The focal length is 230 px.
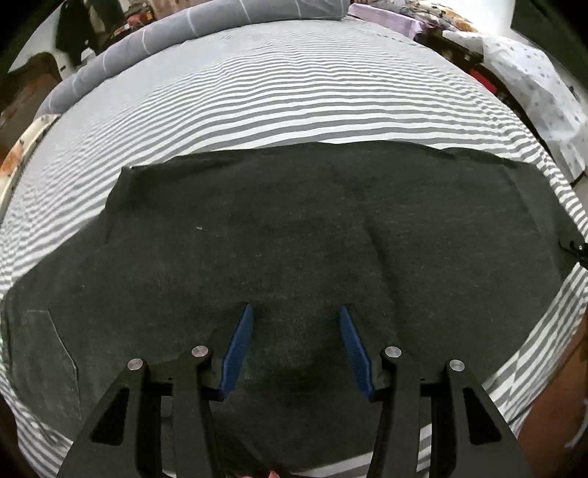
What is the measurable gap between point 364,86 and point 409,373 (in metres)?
0.30

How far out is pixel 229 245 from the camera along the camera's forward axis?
0.441ft

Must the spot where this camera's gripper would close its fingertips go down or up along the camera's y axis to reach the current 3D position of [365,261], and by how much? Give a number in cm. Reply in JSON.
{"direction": "up", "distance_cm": 2.6}

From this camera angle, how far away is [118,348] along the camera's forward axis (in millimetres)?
108

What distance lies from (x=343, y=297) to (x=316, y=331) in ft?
0.08

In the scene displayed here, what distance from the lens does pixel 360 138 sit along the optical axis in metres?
0.18

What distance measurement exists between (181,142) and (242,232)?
0.437 ft

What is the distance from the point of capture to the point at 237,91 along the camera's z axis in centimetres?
22.5

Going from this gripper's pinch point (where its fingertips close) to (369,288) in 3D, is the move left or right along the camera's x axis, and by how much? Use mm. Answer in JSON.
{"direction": "right", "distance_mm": 42}

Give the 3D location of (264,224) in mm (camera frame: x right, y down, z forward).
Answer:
(-19, -14, 139)

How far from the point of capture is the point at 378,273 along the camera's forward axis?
0.12 meters

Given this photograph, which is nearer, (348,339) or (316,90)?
(348,339)

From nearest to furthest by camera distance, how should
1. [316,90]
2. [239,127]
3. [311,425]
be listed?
[311,425] → [239,127] → [316,90]

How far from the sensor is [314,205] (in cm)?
14.4

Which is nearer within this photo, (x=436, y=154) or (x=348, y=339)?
(x=348, y=339)

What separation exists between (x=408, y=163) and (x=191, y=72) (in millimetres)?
388

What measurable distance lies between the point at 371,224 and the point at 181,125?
221mm

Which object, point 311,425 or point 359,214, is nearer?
point 311,425

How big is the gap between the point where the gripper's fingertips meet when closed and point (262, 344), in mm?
31

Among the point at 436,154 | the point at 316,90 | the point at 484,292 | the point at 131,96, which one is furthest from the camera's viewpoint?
the point at 131,96

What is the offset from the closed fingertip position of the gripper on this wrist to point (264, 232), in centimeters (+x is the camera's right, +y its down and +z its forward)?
(-1.9, -4.4, 0.6)

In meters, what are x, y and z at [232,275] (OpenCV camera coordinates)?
(-0.036, 0.017, 0.126)

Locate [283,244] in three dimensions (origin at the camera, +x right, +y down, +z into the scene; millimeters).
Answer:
(-7, -1, 133)

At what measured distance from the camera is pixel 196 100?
0.23 metres

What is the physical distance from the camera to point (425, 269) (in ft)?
0.40

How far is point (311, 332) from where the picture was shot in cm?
11.2

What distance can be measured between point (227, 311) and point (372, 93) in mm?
282
